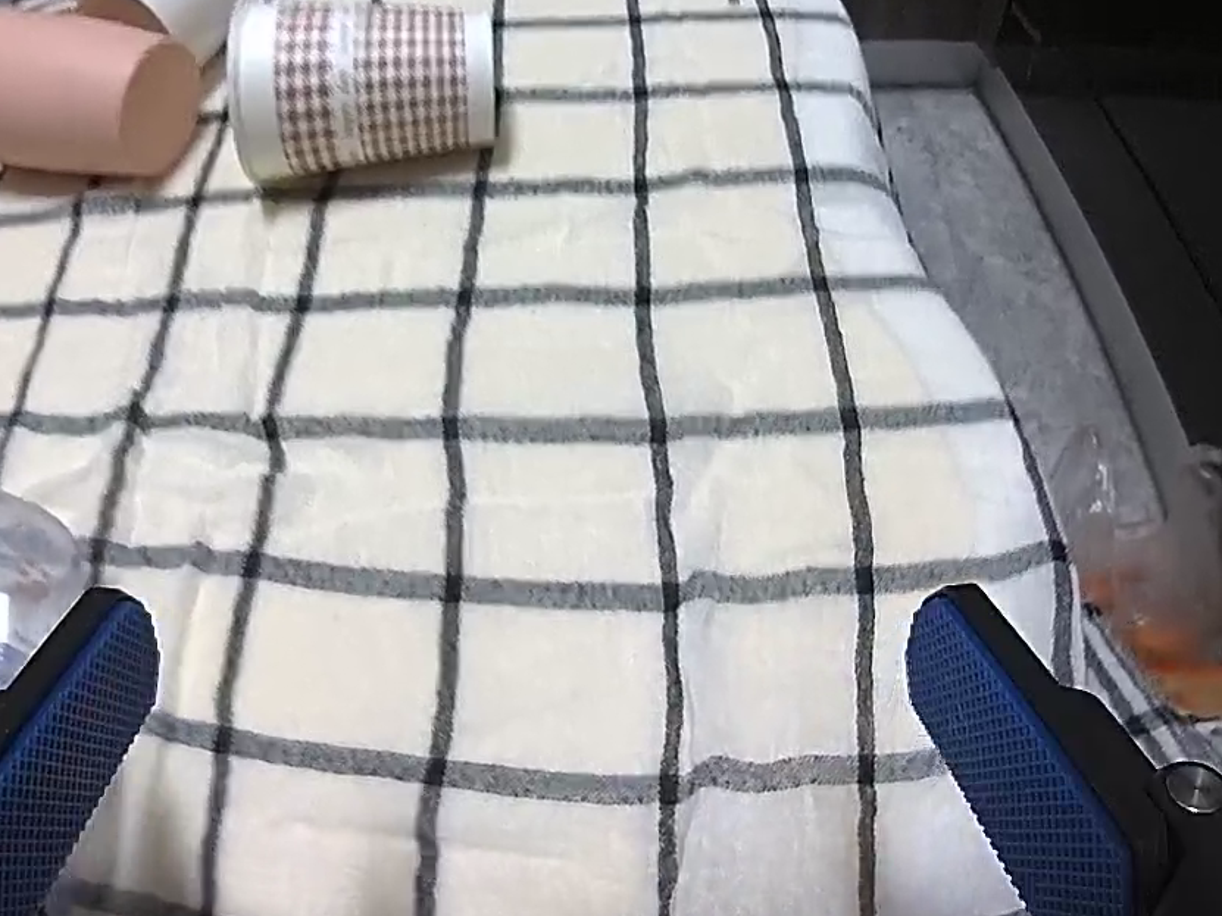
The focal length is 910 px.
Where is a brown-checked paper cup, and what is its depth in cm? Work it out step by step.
Pixel: (334, 84)
Endpoints: (230, 92), (493, 80)
Apparent size = √((493 − 230)² + (92 − 80)²) = 263 px
True size ≈ 9.4 cm
Distance = focal length × true size ÷ apparent size = 910 × 9.4 ÷ 263 = 32.5 cm
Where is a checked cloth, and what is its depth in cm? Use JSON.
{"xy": [530, 860], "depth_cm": 19.5}
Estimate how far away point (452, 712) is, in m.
0.221
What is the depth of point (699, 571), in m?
0.238
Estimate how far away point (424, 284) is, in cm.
31.1
